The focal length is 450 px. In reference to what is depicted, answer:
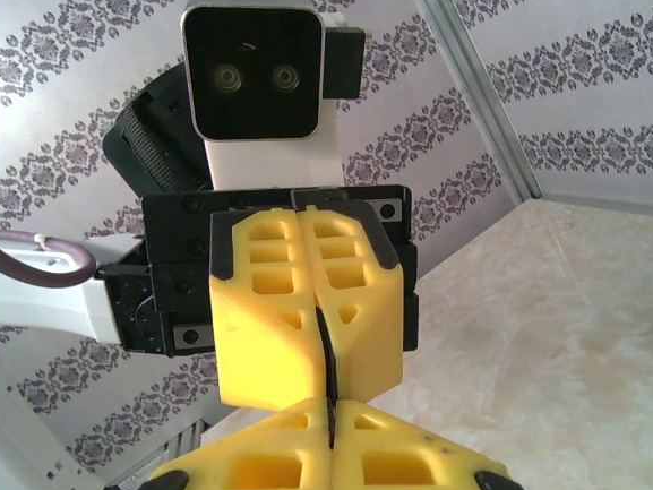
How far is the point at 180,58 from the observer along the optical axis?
67.6cm

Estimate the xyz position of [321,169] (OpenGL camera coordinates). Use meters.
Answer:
(-0.002, 0.029, -0.174)

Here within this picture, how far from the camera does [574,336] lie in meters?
0.466

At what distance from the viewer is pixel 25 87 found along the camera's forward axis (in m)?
0.641

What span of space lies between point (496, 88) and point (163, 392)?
772 millimetres

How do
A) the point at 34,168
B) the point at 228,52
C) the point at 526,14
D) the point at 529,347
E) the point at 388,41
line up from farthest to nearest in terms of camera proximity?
the point at 388,41, the point at 34,168, the point at 526,14, the point at 529,347, the point at 228,52

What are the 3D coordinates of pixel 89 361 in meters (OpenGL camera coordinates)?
(-0.391, -0.193, -0.731)

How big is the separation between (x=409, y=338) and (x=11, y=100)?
2.348 feet

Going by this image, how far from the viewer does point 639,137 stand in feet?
1.826

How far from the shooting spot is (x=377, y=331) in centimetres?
10.6

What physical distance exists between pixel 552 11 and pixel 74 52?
656mm

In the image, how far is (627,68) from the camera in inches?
20.35

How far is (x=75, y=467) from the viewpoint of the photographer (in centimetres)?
43.5

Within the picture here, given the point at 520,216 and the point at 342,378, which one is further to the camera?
the point at 520,216

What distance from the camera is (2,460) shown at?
0.387 meters

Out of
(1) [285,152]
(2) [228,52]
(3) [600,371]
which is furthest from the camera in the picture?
(3) [600,371]

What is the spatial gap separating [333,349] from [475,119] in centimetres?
78.5

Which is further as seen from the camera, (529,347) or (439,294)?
(439,294)

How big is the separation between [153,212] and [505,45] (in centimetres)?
68.1

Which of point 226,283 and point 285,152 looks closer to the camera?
point 226,283

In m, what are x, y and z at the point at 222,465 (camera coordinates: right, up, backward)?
(-0.015, -0.033, -0.065)

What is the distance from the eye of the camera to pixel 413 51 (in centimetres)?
74.9

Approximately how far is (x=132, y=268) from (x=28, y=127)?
537 millimetres
